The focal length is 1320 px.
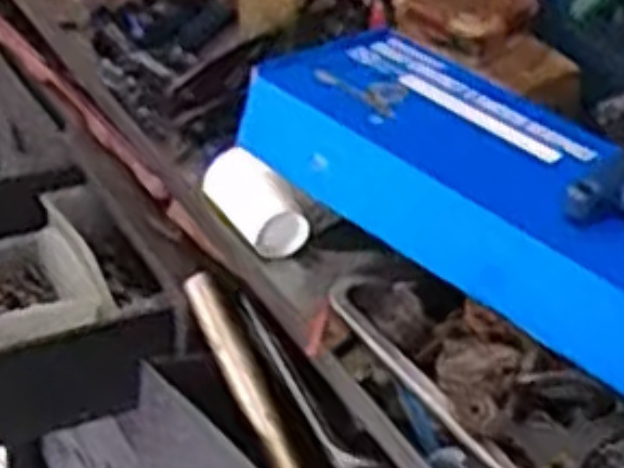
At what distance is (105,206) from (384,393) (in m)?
0.532

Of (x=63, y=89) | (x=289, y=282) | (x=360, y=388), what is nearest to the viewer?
(x=360, y=388)

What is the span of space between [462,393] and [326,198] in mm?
262

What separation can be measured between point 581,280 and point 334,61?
31.1cm

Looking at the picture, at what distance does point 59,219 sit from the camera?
1465mm

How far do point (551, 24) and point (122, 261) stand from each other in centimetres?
52.4

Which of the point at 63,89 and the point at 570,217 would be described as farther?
the point at 63,89

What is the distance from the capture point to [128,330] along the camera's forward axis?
4.195 feet

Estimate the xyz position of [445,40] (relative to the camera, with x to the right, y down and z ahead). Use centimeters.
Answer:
(13.2, -19.1, 131.1)

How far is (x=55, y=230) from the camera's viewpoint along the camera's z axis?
1.462m

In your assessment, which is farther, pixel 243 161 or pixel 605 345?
pixel 243 161

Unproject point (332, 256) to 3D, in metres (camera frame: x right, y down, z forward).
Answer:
(0.018, 0.020, 1.137)

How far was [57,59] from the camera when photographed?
160.8 cm

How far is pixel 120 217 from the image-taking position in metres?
1.441

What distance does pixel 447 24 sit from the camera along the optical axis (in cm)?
131.4

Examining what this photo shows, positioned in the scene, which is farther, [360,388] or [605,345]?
[360,388]

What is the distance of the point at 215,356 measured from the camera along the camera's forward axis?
123.8 centimetres

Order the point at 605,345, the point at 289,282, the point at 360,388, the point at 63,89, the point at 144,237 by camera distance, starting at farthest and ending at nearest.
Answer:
the point at 63,89 → the point at 144,237 → the point at 289,282 → the point at 360,388 → the point at 605,345

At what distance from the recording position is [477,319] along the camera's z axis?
952 millimetres

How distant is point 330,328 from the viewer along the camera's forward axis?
1.048m

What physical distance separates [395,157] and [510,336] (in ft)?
0.505

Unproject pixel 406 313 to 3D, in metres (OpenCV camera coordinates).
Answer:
(0.068, 0.057, 0.945)

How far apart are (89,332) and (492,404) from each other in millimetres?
533
